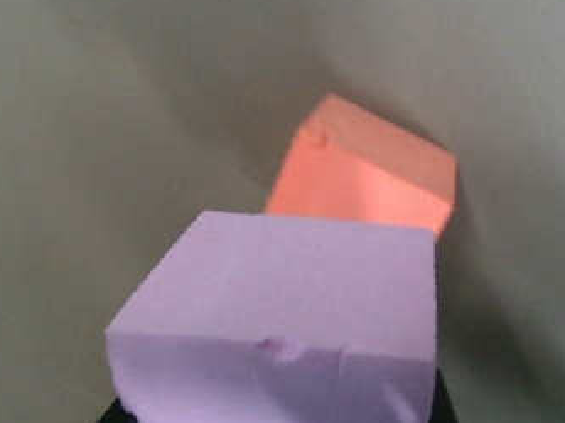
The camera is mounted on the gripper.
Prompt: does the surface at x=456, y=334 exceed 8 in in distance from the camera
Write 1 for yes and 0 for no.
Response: 1

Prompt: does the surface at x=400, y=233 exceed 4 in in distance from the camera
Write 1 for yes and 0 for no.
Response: 1

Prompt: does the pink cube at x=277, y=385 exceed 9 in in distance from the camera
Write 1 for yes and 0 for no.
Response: 0

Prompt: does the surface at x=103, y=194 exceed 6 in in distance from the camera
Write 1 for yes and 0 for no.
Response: 1

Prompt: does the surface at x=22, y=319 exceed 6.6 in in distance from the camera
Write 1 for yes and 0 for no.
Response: 1

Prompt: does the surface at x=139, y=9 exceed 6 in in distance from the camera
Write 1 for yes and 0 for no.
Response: 1

